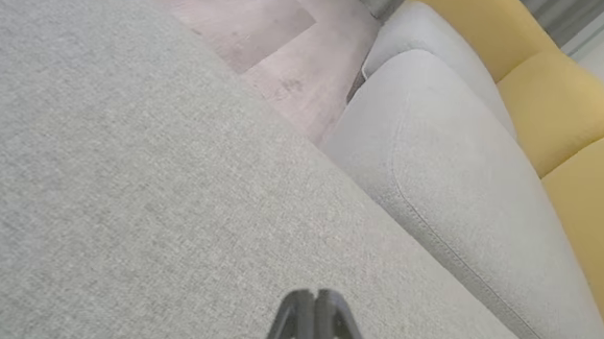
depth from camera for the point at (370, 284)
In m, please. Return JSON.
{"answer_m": 0.289}

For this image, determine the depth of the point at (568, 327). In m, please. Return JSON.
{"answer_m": 0.657}

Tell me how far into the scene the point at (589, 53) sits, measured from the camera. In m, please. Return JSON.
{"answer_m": 2.963}

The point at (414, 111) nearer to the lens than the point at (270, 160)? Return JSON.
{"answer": false}

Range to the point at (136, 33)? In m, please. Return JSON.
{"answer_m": 0.321}

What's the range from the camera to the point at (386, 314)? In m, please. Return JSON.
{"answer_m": 0.277}

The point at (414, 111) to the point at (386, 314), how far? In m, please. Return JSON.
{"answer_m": 0.651}

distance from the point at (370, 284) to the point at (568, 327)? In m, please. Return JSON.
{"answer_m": 0.511}

